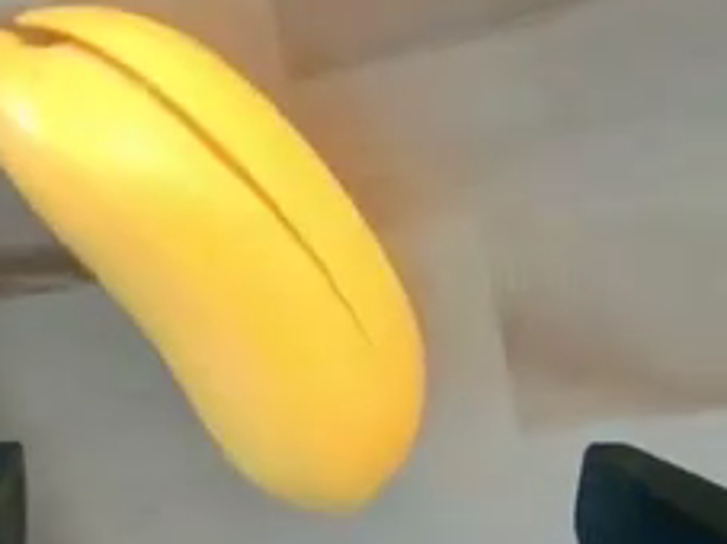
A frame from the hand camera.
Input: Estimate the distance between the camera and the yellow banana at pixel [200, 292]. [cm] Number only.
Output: 13.9
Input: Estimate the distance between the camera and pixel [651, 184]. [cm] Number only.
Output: 15.9
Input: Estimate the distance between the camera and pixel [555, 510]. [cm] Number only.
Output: 19.6
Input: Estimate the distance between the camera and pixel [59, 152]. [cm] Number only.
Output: 13.2
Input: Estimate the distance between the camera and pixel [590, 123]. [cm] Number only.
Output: 15.4
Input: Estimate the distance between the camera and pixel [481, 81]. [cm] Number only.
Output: 15.1
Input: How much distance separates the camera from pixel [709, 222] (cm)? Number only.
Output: 16.2
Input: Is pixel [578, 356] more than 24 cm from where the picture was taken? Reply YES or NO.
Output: NO
